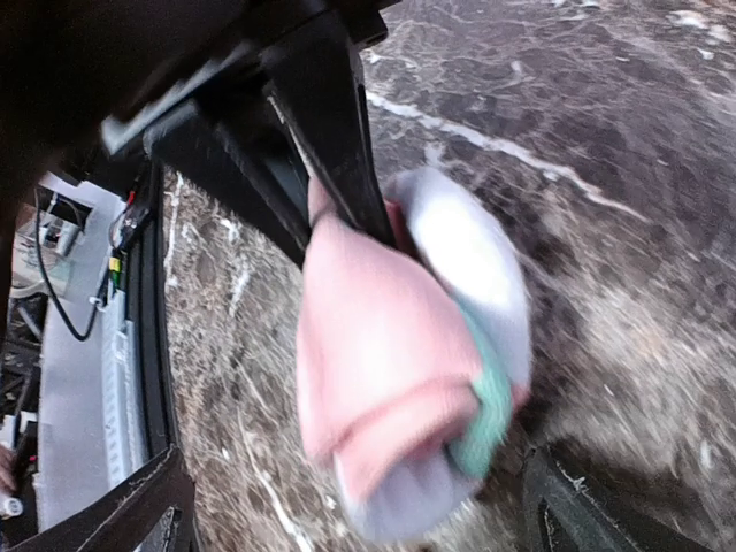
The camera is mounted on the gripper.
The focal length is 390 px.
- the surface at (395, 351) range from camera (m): 0.079
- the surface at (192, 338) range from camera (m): 0.226
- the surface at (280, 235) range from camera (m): 0.111
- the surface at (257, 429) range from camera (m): 0.168
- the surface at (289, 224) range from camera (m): 0.110
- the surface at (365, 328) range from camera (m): 0.086
